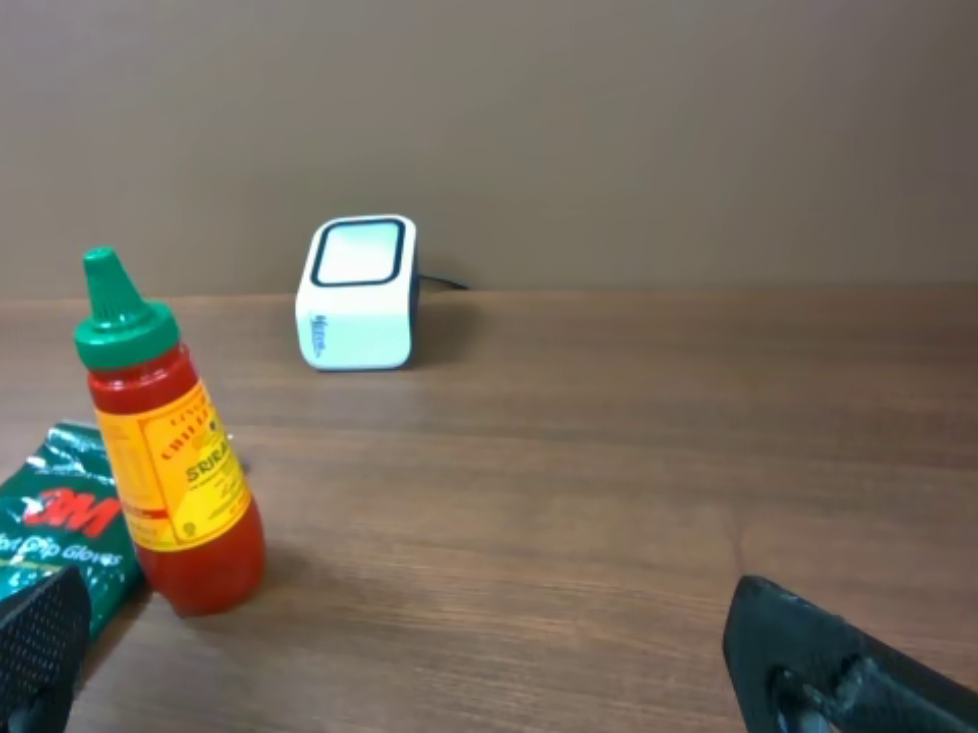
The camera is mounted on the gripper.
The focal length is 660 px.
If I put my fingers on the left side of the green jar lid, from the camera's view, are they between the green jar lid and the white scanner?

No

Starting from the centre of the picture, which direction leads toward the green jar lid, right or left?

Left

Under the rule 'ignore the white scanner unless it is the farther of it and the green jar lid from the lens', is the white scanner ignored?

No

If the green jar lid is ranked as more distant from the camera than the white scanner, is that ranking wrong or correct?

Wrong

